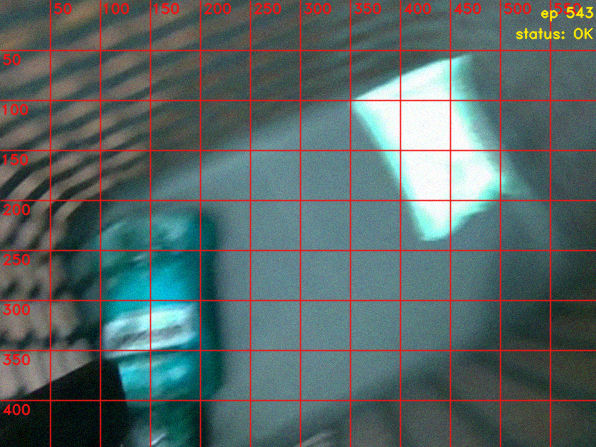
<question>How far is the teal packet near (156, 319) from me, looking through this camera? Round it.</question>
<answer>0.36 metres</answer>
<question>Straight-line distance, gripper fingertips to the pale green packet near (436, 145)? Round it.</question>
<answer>0.35 metres</answer>
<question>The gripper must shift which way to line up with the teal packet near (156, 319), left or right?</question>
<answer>left</answer>
